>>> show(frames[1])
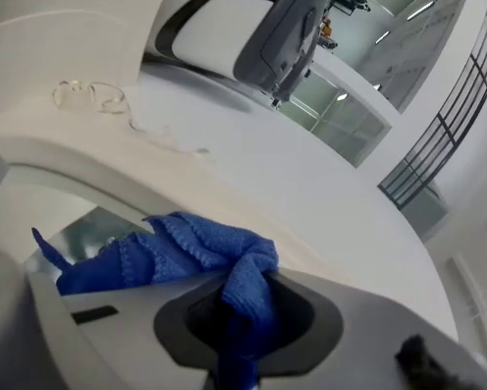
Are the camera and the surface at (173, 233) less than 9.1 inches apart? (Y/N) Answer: Y
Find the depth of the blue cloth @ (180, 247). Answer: 4 inches
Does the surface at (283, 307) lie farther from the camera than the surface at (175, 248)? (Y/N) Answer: N
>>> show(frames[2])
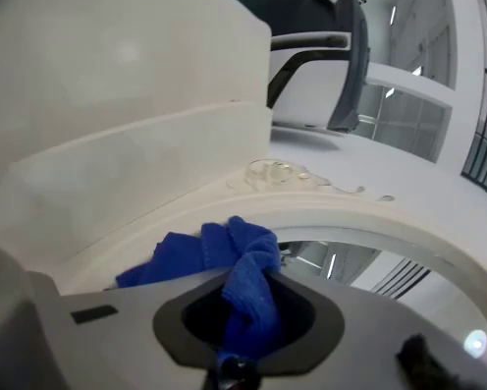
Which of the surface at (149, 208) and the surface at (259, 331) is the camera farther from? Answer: the surface at (149, 208)
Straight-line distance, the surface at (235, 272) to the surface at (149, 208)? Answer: 7 inches
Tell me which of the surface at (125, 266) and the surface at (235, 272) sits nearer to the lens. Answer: the surface at (235, 272)
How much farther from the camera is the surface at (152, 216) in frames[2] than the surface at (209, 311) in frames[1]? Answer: 5 inches
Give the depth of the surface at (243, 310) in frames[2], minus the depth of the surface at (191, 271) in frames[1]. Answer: -1 inch
